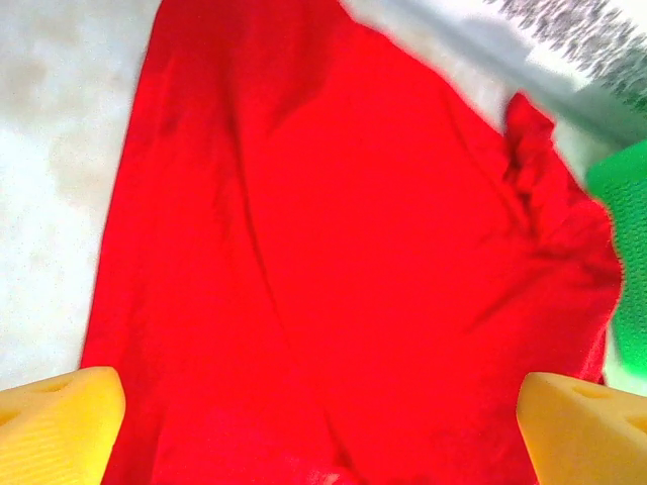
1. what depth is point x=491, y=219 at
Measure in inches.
around 16.8 inches
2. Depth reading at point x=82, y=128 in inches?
around 9.9 inches
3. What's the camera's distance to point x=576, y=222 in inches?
around 18.8 inches
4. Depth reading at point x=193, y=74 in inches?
around 11.2 inches
